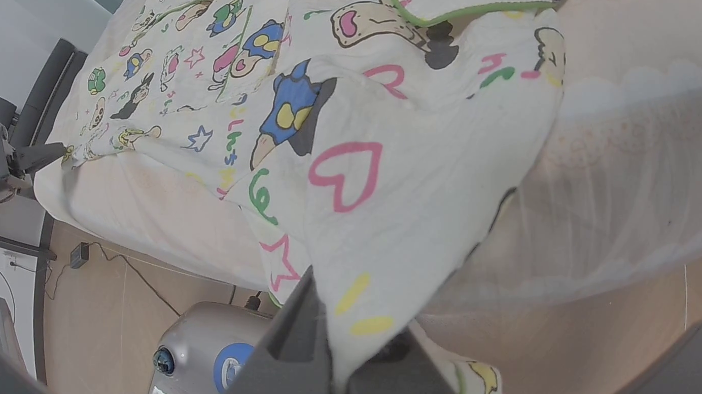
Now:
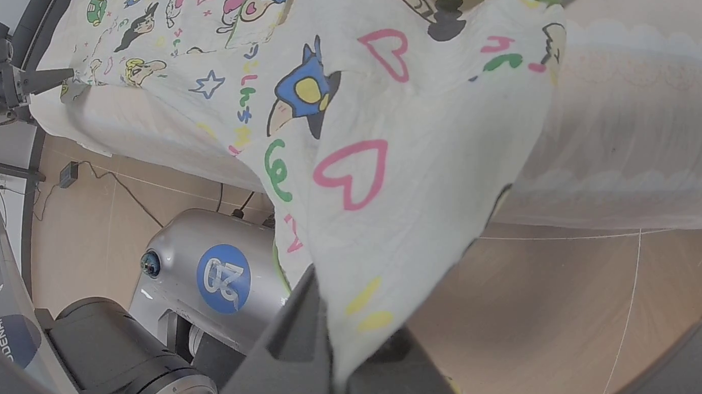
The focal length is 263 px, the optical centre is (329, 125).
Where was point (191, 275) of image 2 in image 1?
[208, 373]
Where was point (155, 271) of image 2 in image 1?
[170, 369]
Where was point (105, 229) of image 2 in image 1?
[117, 314]
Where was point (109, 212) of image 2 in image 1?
[121, 296]
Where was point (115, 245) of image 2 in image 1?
[129, 330]
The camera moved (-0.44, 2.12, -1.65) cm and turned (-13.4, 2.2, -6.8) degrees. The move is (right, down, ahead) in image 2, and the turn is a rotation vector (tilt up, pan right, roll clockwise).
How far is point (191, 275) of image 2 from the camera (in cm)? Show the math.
In image 1: (208, 373)
Lens distortion: too large to triangulate
Estimated depth ≈ 28.4 cm
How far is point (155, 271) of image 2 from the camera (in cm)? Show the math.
In image 1: (170, 369)
Lens distortion: too large to triangulate
Estimated depth ≈ 30.0 cm
